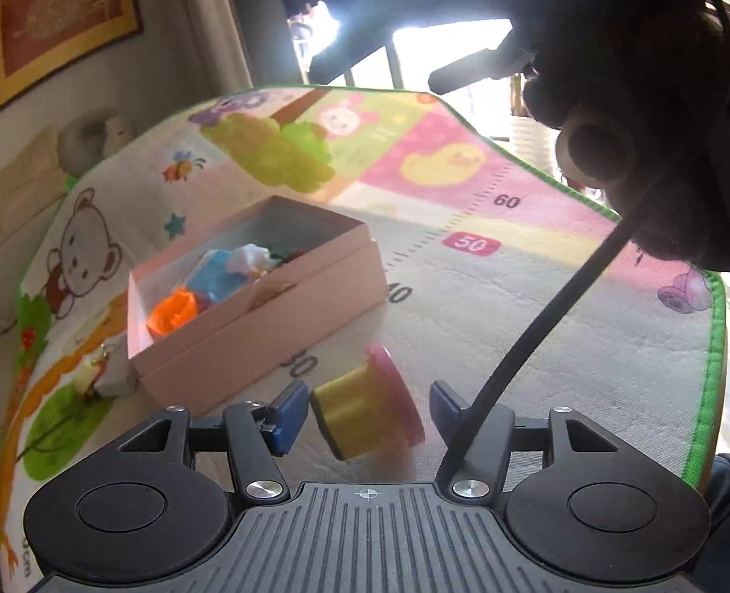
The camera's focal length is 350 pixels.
Question: Does the point at <84, 159> appear closer to the camera than the small white toy at <100, 373> in this picture?
A. No
B. Yes
Answer: A

Question: Does the play mat at <576, 331> appear closer to the camera than the point at <539, 410> in this picture?
A. Yes
B. No
Answer: B

Question: Does the pink box at <254, 312> appear closer to the camera than the point at <404, 72> in this picture?
A. Yes
B. No
Answer: A

Question: Does the point at <192, 133> appear closer to the camera than the point at <368, 292> in this picture?
A. Yes
B. No
Answer: B

Question: Does the point at <399, 77> appear closer to the camera than the point at <549, 56> in this picture?
A. Yes
B. No
Answer: B

Question: what is distance between the small white toy at <100, 373> and the pink box at <254, 312>
A. 35.9 cm
B. 65.6 cm
C. 19.7 cm
Answer: C

